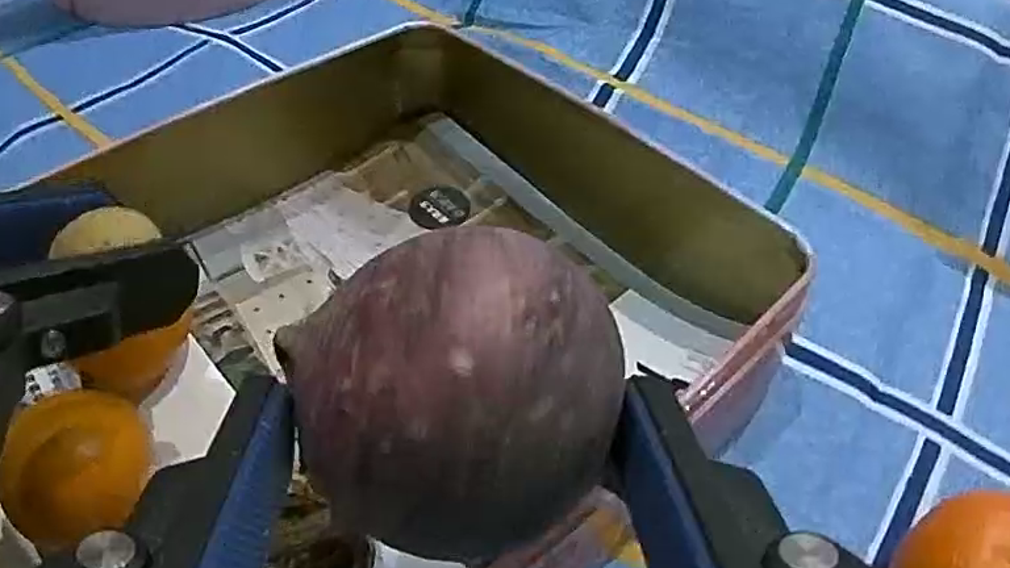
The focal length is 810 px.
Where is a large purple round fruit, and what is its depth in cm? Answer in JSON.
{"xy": [456, 387], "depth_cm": 9.7}
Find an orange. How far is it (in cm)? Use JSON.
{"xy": [976, 542], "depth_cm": 12.7}
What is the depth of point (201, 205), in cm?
23.5
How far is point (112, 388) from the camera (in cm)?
18.4
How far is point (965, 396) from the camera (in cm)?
19.2
